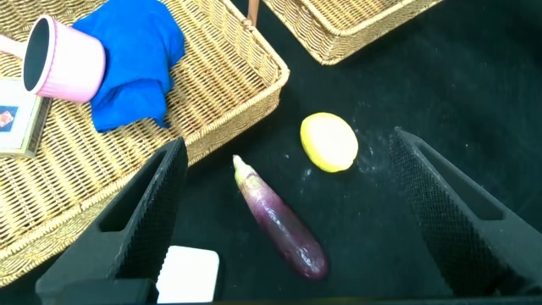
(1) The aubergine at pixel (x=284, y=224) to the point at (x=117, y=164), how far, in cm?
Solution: Roughly 21.2 centimetres.
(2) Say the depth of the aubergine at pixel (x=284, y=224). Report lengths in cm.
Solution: Roughly 30.3 centimetres.
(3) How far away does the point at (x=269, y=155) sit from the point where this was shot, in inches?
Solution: Roughly 14.5 inches.
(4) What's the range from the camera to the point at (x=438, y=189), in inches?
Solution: Roughly 3.5 inches.
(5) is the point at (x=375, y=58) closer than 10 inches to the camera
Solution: Nope.
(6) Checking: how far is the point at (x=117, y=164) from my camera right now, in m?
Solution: Roughly 0.329 metres.
